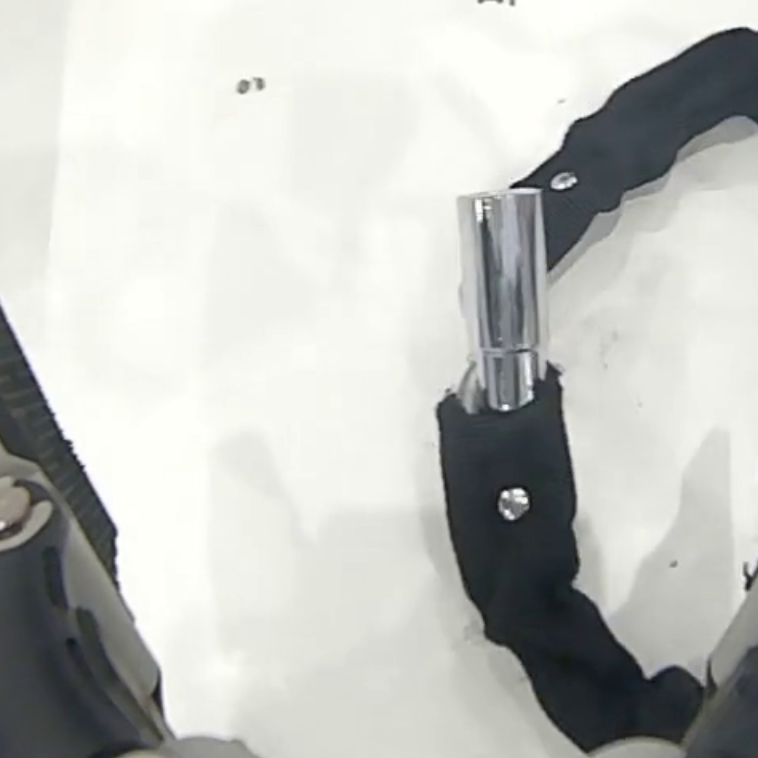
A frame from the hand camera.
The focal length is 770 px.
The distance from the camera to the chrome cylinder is 16.3 centimetres.
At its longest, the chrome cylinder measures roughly 4.7 centimetres.
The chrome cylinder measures 1.7 centimetres across.
